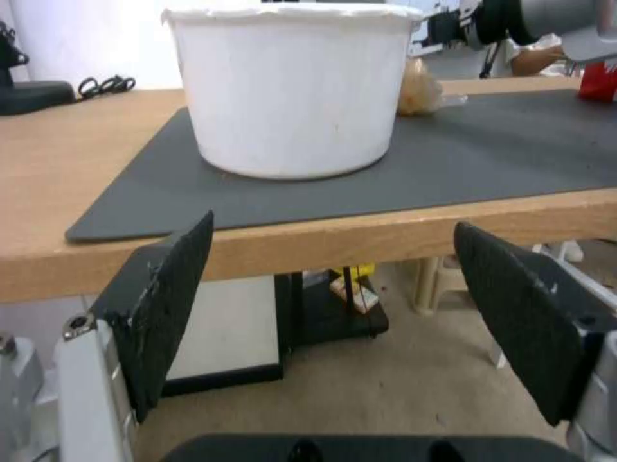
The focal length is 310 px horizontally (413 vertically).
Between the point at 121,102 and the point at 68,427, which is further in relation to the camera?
the point at 121,102

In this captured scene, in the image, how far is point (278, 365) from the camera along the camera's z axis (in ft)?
3.635

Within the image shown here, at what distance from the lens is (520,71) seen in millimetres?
1816

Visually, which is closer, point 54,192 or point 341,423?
point 54,192

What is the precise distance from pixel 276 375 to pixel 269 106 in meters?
0.996

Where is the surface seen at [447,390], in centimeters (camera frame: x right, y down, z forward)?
(48.4, 41.4, 107.5)

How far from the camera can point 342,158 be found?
26.6cm

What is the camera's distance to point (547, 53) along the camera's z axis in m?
1.705

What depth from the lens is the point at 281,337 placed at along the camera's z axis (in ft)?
3.731

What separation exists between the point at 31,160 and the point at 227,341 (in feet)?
2.687

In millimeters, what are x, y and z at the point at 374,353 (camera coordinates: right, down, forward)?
(257, 350, 1197)

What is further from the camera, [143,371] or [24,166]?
[24,166]

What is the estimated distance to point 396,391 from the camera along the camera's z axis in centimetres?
107.4

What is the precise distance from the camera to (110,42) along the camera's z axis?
722 mm

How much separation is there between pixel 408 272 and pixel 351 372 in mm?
632

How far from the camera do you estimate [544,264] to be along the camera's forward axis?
89 mm

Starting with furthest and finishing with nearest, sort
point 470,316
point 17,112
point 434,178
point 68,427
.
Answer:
1. point 470,316
2. point 17,112
3. point 434,178
4. point 68,427

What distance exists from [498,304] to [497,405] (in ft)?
3.844

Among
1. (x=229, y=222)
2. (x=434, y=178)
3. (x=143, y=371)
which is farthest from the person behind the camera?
(x=434, y=178)

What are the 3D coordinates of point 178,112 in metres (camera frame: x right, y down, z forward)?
(-0.201, -0.140, 0.487)

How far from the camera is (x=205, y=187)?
0.844 feet

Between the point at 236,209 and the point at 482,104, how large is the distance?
470mm

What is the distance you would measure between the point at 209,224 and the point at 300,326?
114.0cm
